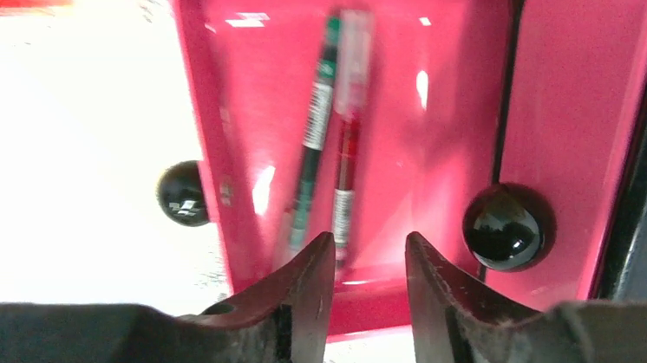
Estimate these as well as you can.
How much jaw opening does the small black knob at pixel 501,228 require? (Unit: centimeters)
About 2.3 cm
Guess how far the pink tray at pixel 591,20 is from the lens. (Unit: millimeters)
About 104 mm
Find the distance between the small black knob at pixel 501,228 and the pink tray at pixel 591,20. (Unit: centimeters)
About 6.5 cm
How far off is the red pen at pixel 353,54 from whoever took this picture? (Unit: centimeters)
About 16.7 cm
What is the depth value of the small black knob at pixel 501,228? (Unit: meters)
About 0.122 m
